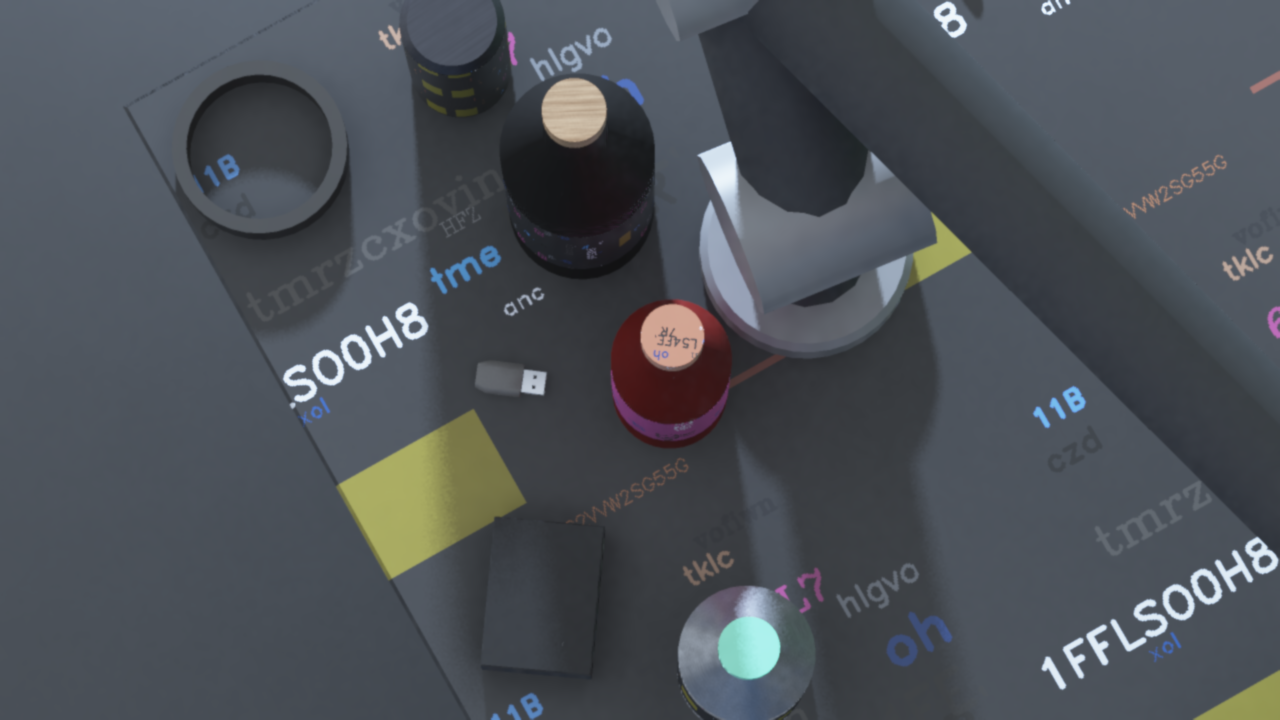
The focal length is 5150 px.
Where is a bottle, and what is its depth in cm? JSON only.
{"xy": [670, 373], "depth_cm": 247.7}
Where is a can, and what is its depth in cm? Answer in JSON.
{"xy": [456, 53], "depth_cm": 256.6}
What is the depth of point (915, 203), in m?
2.466
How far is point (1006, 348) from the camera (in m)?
2.683
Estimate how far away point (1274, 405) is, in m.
2.416
